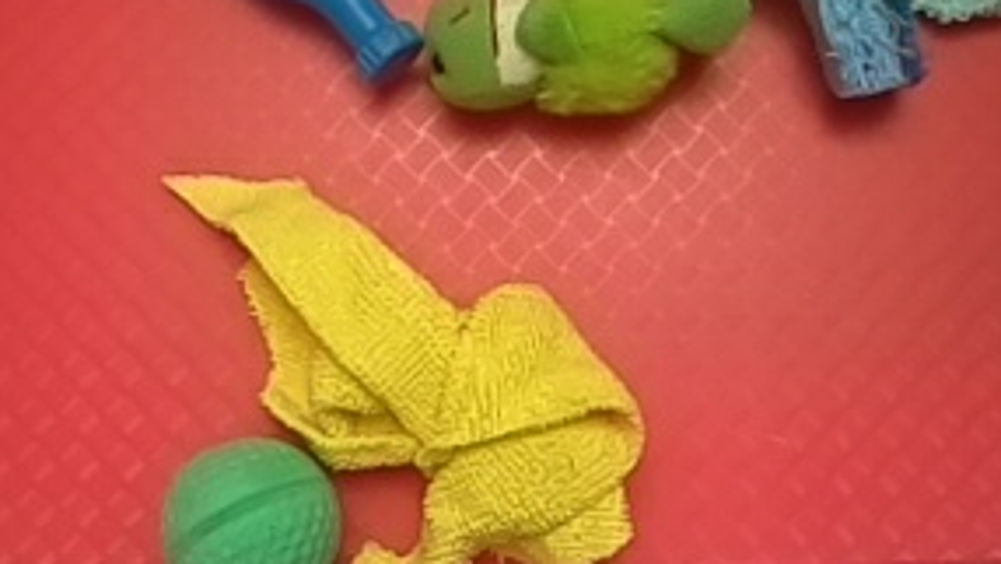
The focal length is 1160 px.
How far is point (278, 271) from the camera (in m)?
0.278
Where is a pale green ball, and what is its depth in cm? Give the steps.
Position in the image: (250, 527)
Edge pixels: (166, 528), (341, 528)
Size in pixels = 341 - 166 = 175 px
Real size ≈ 4.1 cm
Depth = focal length × real size / size in pixels = 1160 × 4.1 / 175 = 27.2 cm
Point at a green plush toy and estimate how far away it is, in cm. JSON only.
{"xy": [572, 36], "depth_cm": 27.7}
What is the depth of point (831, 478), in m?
0.292
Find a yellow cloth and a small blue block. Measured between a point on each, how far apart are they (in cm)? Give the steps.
Yellow cloth: pixel (435, 394), depth ≈ 26.6 cm
Small blue block: pixel (876, 43), depth ≈ 28.7 cm
Gap in the image plane ≈ 14.0 cm
Depth gap = 28.7 - 26.6 = 2.1 cm
Total distance = √(gap in the image plane² + depth gap²) = √(14.0² + 2.1²) = 14.2 cm
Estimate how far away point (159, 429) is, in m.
0.299
